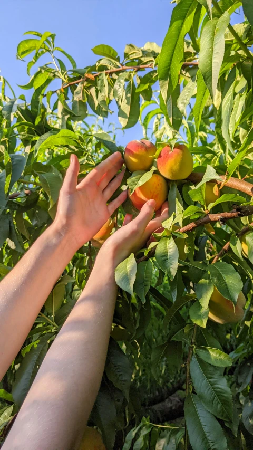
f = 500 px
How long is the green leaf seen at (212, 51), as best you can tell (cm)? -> 11.7 cm
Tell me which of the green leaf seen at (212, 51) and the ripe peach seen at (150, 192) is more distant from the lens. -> The ripe peach
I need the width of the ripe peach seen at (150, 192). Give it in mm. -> 72 mm
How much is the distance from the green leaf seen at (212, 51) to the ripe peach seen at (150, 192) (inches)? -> 12.2 in
